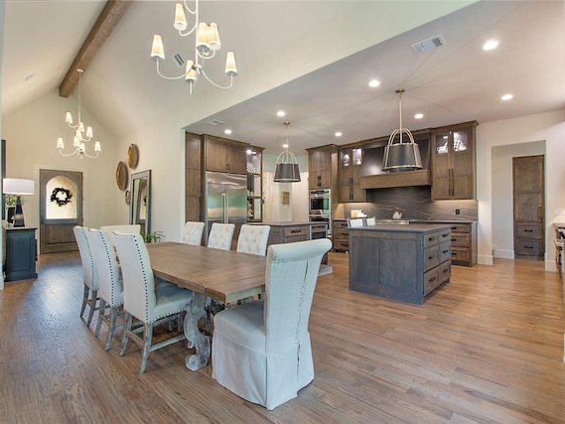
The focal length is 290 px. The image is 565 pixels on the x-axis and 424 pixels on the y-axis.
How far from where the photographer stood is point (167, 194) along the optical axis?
5977mm

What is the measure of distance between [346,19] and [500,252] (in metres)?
6.10

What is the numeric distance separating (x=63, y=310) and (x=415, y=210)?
255 inches

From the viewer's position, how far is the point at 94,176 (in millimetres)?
8204

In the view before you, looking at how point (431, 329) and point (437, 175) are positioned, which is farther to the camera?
point (437, 175)

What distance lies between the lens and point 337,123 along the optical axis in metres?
5.49

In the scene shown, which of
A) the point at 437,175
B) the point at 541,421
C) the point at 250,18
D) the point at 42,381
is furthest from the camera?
the point at 437,175

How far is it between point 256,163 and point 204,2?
4116 millimetres

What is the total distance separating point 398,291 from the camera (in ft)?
11.2

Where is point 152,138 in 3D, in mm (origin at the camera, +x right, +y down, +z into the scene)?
(-2966, -1675, 6524)

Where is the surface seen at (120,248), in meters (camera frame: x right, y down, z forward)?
(-1.18, 0.27, 2.08)

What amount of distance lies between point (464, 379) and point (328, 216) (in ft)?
18.6

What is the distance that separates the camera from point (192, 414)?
1553mm

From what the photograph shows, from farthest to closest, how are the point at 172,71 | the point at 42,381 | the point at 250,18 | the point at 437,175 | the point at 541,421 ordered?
the point at 437,175 > the point at 172,71 > the point at 250,18 > the point at 42,381 > the point at 541,421

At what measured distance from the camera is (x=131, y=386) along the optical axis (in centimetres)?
181

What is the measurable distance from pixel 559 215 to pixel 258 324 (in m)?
5.85

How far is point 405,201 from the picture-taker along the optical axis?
21.8 feet

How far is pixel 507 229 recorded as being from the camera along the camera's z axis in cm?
627

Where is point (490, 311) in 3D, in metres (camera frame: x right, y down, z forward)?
(2.21, 1.06, 3.04)

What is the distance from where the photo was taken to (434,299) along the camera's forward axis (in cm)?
346

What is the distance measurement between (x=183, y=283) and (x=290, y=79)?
2.85 metres

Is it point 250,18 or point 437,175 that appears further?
point 437,175
